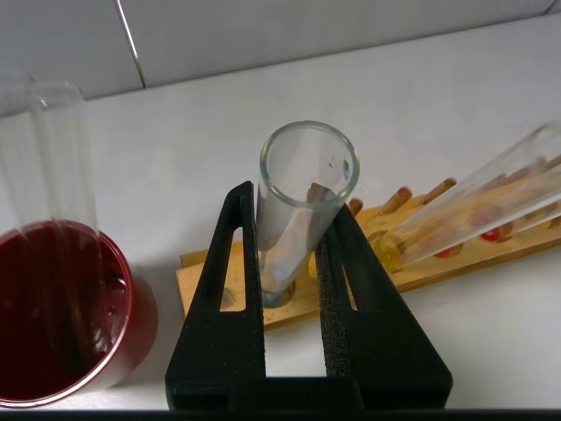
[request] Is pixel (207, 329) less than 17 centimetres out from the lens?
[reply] Yep.
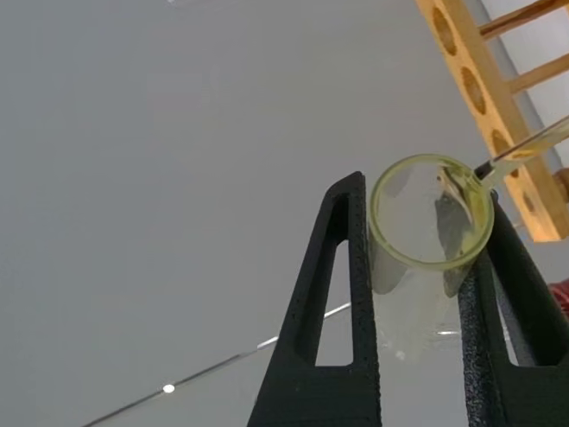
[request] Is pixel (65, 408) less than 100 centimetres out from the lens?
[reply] Yep.
